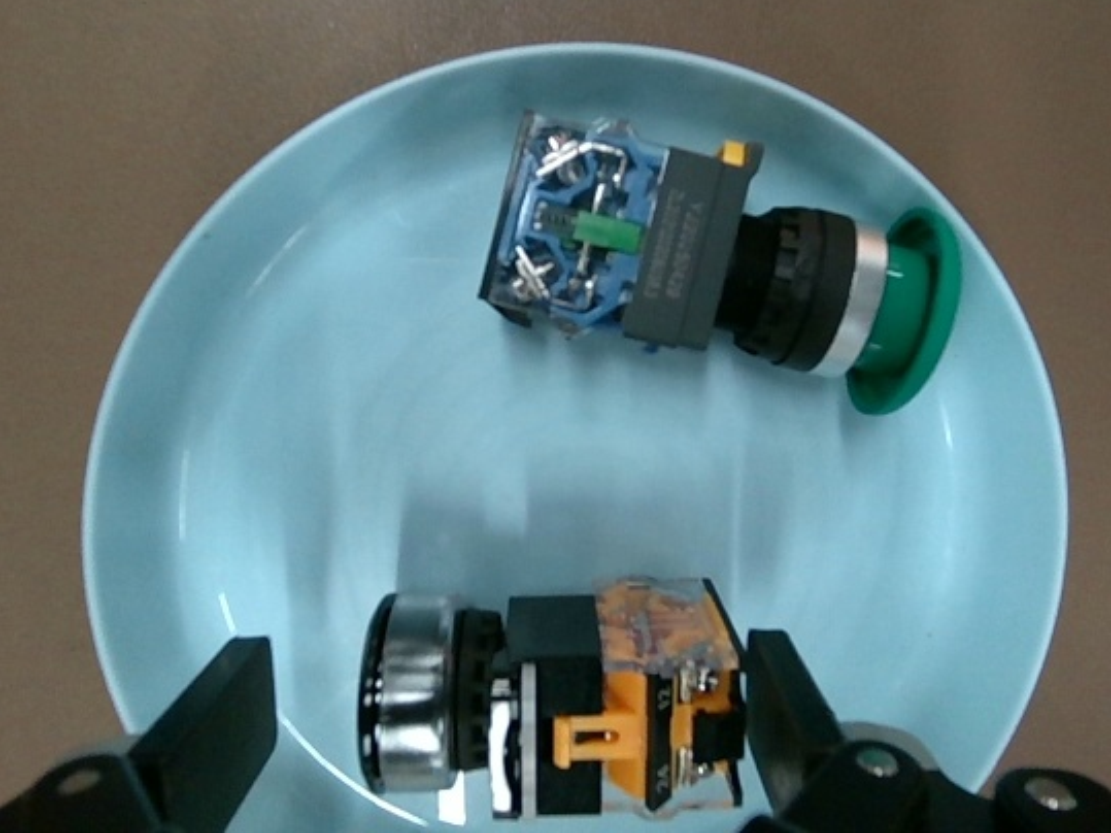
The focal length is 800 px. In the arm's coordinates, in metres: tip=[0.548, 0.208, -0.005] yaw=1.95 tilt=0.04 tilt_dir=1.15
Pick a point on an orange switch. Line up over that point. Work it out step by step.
Orange switch: at (559, 700)
Spot straight below the gripper: (514, 649)
Error right in the image ≈ 0.009 m
Error up in the image ≈ 0.005 m (measured in the arm's xy plane; from this camera angle, the point appears below the landing spot)
Image right, in the arm's axes = (cos(yaw), sin(yaw)) = (cos(1.95), sin(1.95)) = (-0.370, 0.929)
Image up, in the arm's axes = (-sin(yaw), cos(yaw)) = (-0.929, -0.370)
Move = error right × image right + error up × image up = 0.009 × (-0.370, 0.929) + 0.005 × (-0.929, -0.370) = (-0.008, 0.007) m
Target = tip + move = (0.548, 0.208) + (-0.008, 0.007) = (0.540, 0.215) m
Distance to move = √((-0.008)² + 0.007²) = 0.011 m
Already lined up (within 0.02 m)? 0.011 < 0.02, so yes
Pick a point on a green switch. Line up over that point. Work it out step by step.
Green switch: at (716, 267)
Spot straight below the gripper: (514, 649)
Error right in the image ≈ 0.037 m
Error up in the image ≈ 0.078 m
Image right, in the arm's axes = (cos(yaw), sin(yaw)) = (cos(1.95), sin(1.95)) = (-0.370, 0.929)
Image up, in the arm's axes = (-sin(yaw), cos(yaw)) = (-0.929, -0.370)
Move = error right × image right + error up × image up = 0.037 × (-0.370, 0.929) + 0.078 × (-0.929, -0.370) = (-0.086, 0.006) m
Target = tip + move = (0.548, 0.208) + (-0.086, 0.006) = (0.462, 0.214) m
Distance to move = √((-0.086)² + 0.006²) = 0.086 m
Already lined up (within 0.02 m)? 0.086 ≥ 0.02, so no
